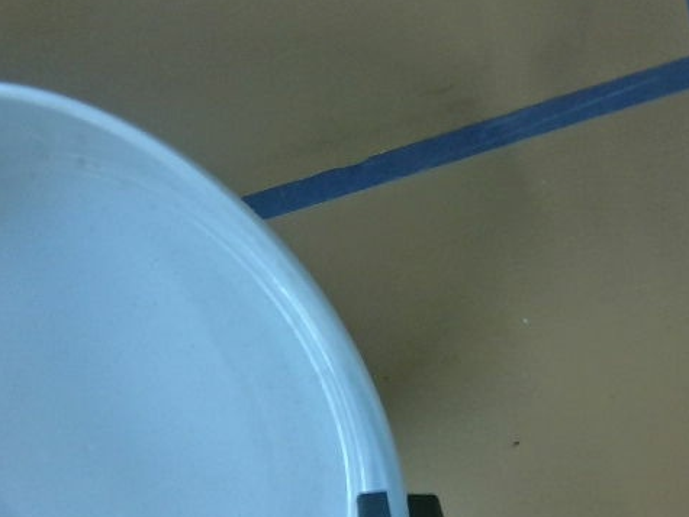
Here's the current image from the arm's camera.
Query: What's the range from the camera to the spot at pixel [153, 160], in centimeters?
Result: 16.7 cm.
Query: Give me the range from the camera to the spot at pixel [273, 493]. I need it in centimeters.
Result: About 18.6 cm from the camera.
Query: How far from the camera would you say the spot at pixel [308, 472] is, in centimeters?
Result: 18.0 cm from the camera.
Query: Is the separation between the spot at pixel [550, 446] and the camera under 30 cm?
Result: Yes
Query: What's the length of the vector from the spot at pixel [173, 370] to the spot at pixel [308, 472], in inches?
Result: Looks like 1.9 in.
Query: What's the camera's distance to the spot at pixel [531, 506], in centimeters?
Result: Looks like 24.4 cm.
